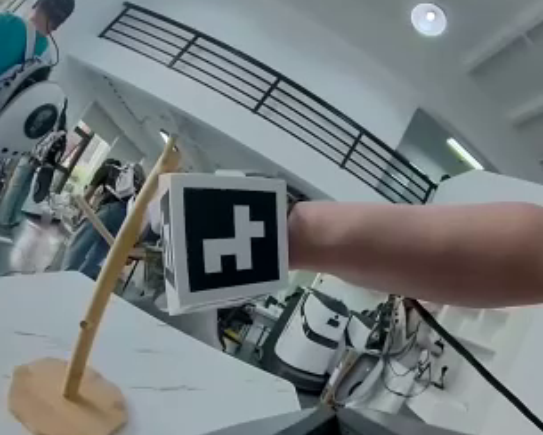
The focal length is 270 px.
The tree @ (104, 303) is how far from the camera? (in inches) 11.6 inches from the camera.
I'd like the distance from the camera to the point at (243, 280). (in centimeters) 14.6 centimeters from the camera.
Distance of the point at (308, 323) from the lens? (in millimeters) Around 2608 millimeters.
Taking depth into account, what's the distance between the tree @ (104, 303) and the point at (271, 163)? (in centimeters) Roughly 384.5 centimeters.
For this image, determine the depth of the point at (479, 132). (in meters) Maybe 4.160 meters.
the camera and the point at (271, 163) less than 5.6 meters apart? yes
